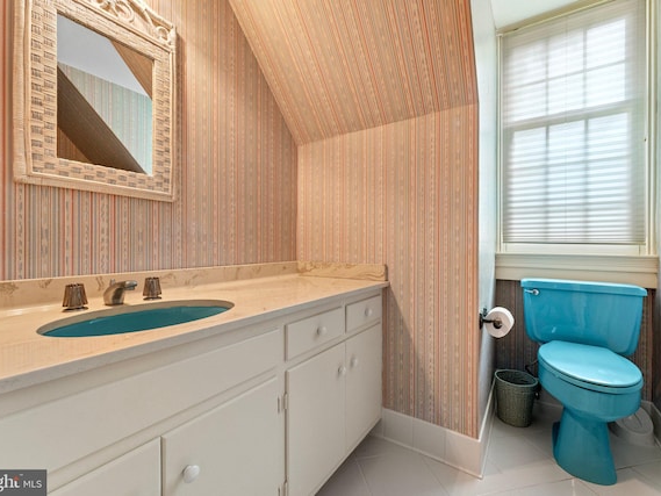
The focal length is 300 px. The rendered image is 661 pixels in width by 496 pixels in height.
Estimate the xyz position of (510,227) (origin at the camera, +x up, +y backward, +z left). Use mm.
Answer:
(143, -2047, -1232)

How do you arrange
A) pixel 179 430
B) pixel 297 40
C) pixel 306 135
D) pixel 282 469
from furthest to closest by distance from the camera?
pixel 306 135
pixel 297 40
pixel 282 469
pixel 179 430

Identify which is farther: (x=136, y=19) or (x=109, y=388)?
(x=136, y=19)

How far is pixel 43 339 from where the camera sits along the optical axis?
0.64 m

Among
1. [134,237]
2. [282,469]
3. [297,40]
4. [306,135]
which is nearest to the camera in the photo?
[282,469]

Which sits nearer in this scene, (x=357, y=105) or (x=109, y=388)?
(x=109, y=388)

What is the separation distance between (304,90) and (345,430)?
1686 mm

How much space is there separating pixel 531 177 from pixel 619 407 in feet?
4.52

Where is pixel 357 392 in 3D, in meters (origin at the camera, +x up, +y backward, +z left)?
(-0.65, -1.36, -0.12)

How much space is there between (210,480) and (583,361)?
62.7 inches

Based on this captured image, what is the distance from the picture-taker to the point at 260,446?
888 mm

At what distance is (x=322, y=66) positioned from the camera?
1544 mm

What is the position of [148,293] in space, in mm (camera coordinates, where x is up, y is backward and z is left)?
(-161, -1099, 647)

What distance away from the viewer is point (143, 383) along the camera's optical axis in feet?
2.05

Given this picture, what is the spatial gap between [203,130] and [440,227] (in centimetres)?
119

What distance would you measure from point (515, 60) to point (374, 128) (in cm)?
127

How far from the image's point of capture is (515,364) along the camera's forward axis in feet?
6.53

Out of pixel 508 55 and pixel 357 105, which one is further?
pixel 508 55

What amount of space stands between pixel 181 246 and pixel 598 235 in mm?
2324

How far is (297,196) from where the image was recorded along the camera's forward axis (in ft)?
6.25

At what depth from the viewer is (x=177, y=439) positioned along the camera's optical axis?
0.69 m

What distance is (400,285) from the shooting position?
1.55 metres

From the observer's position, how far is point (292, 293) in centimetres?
120
